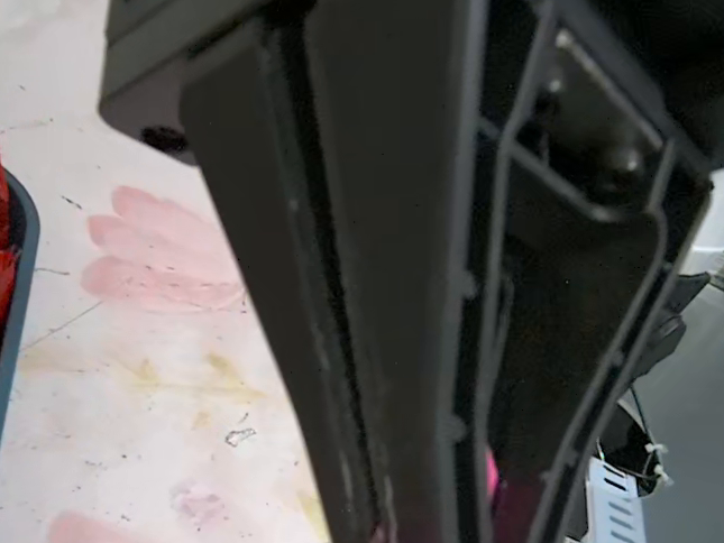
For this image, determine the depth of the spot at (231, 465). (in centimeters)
38.6 centimeters
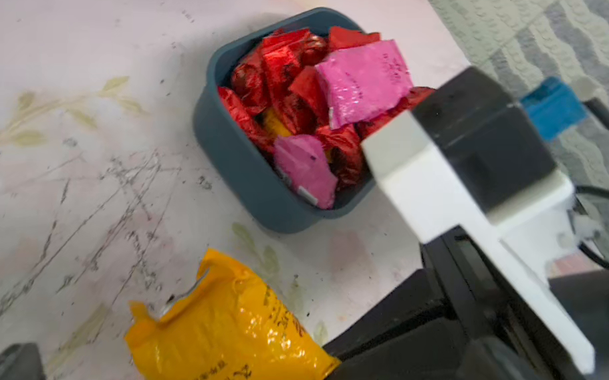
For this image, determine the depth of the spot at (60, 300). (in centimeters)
28.1 centimeters
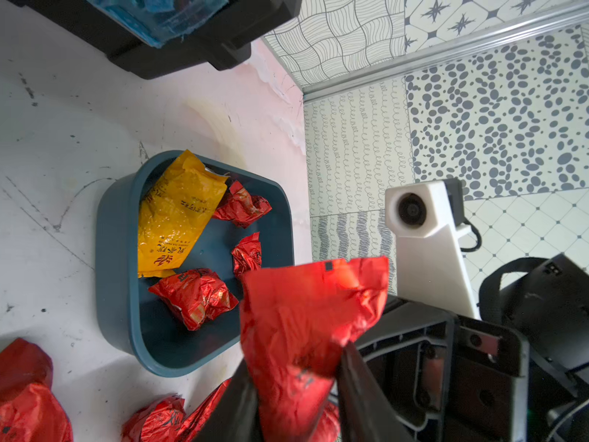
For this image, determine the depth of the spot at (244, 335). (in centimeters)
7.3 centimeters
